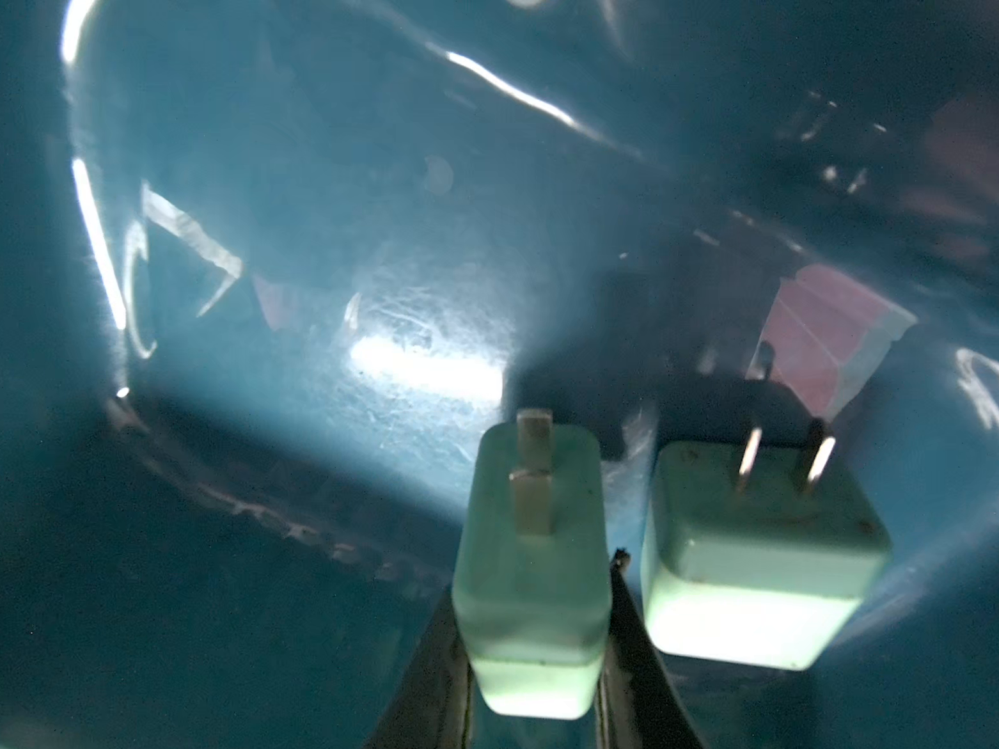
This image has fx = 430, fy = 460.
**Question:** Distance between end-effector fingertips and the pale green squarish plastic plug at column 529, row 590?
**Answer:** 2.8 centimetres

